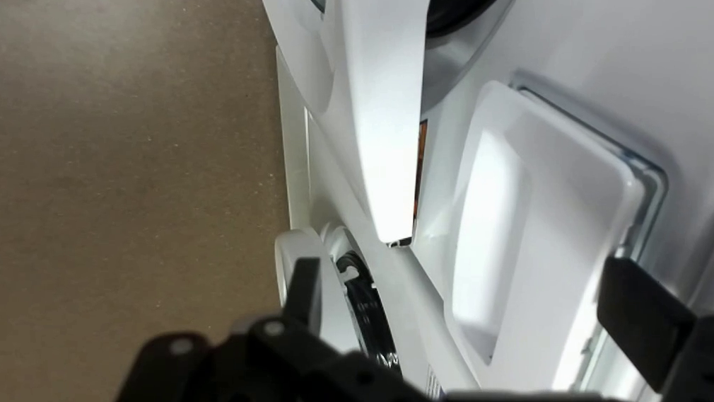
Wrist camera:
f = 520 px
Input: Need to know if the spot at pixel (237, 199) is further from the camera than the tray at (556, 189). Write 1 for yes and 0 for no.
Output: 1
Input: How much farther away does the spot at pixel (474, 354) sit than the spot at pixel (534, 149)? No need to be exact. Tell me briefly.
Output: The spot at pixel (474, 354) sits 0.06 m further back.
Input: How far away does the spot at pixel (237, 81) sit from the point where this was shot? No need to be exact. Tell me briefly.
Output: Depth: 0.96 m.
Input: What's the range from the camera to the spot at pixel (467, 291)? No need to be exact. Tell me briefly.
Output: Maybe 0.25 m.
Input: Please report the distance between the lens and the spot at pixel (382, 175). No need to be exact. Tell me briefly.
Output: I'd say 0.28 m.
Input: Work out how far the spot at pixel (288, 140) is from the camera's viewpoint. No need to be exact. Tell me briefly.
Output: Estimated at 0.92 m.
